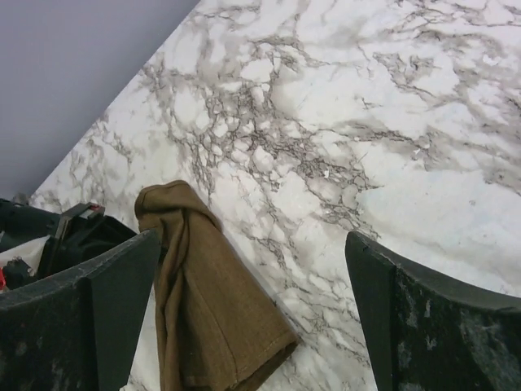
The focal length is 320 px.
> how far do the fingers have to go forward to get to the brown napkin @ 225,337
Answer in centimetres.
1 cm.
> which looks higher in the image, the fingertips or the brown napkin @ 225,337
The fingertips.
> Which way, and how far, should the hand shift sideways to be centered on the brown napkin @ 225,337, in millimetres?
Left: 30 mm.
